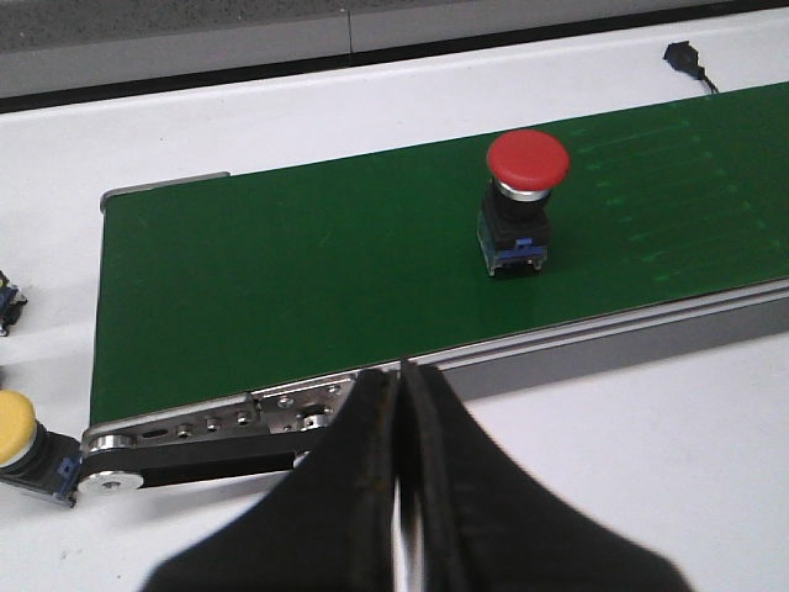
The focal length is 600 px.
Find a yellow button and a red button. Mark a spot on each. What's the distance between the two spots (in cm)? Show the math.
Yellow button: pixel (17, 416), depth ≈ 28.6 cm
Red button: pixel (527, 159), depth ≈ 27.6 cm
Offset in the image plane ≈ 26.5 cm
Depth offset = 28.6 − 27.6 = 1.0 cm
Distance = √(offset in the image plane² + depth offset²) = √(26.5² + 1.0²) = 26.5 cm
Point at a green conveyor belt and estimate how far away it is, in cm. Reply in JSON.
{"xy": [300, 271], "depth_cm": 34.0}
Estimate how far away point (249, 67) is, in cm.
54.1
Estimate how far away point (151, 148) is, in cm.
49.4
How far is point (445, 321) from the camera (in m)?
0.320
